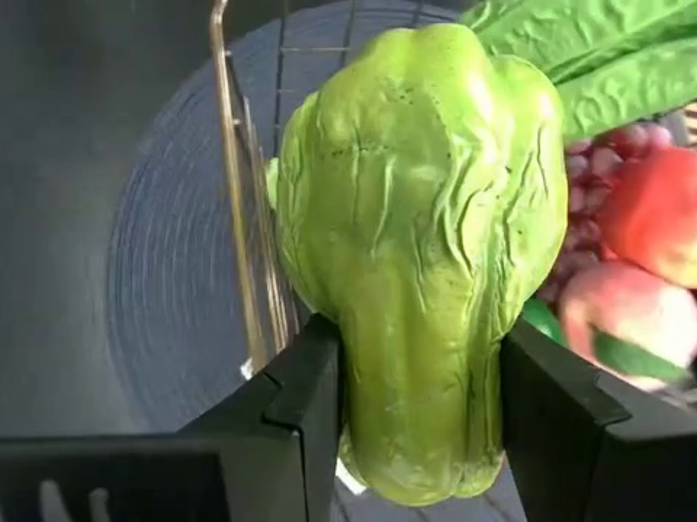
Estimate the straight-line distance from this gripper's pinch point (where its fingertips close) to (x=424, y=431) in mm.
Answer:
24

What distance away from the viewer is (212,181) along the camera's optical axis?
281mm

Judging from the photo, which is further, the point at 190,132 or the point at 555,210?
the point at 190,132

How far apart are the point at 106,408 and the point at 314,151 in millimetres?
220

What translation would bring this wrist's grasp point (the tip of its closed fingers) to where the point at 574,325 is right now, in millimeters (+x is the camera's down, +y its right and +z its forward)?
(17, 104, 138)

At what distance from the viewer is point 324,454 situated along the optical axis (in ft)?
0.25

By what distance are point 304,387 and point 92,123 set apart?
26.4 cm

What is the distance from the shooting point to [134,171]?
0.899 feet

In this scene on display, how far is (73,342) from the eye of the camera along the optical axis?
25.4 cm

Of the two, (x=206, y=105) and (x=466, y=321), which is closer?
(x=466, y=321)

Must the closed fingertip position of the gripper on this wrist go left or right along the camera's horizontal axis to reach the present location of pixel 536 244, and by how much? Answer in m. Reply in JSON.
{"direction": "right", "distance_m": 0.018}

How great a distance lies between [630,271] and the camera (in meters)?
0.24

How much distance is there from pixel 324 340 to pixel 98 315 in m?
0.21

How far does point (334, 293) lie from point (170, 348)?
0.20 metres

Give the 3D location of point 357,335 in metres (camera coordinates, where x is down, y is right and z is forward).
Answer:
(0.014, 0.002, 0.090)

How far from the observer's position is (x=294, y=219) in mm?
99

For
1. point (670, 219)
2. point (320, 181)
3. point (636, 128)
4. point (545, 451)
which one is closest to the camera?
point (545, 451)

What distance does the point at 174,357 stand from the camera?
26.2 centimetres

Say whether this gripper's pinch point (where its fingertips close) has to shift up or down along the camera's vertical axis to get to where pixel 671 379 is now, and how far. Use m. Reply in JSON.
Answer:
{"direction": "down", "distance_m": 0.045}

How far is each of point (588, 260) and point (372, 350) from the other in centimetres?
22.8

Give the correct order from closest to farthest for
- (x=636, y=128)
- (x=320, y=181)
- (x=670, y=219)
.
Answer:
(x=320, y=181) < (x=670, y=219) < (x=636, y=128)

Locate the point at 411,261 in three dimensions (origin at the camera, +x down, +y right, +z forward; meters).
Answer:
(0.000, 0.012, 0.085)

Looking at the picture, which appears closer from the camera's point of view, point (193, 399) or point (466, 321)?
point (466, 321)

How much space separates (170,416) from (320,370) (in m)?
0.21

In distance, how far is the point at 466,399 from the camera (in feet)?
0.29

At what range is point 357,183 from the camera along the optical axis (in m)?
0.09

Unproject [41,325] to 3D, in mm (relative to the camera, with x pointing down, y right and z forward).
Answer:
(33, -158, 253)
